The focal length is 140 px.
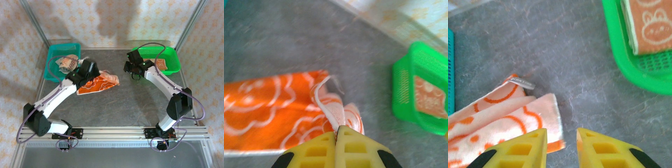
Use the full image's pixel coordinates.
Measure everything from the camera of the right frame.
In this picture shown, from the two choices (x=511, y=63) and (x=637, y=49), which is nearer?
(x=637, y=49)

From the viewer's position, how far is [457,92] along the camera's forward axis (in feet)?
1.311

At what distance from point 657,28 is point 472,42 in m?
0.470

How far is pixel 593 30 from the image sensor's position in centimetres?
29.1

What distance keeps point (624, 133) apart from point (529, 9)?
1.188ft

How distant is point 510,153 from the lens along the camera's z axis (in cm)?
6.7

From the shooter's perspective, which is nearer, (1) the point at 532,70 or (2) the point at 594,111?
(2) the point at 594,111

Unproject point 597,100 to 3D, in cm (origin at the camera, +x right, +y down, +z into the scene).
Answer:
(7.1, 3.4, 26.9)

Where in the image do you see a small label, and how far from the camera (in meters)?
(521,83), 0.307 meters

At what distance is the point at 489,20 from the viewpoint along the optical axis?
39.9cm

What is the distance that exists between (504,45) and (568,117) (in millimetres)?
255

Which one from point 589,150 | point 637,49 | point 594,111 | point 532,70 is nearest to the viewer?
point 589,150

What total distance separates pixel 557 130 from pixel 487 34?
0.345 m

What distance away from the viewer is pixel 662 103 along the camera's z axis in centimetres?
23.4

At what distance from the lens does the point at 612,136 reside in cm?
25.2

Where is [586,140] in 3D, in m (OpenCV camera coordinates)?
(0.013, 0.030, 0.071)

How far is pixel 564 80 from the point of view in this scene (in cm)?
29.8

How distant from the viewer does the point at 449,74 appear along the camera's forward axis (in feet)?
1.295
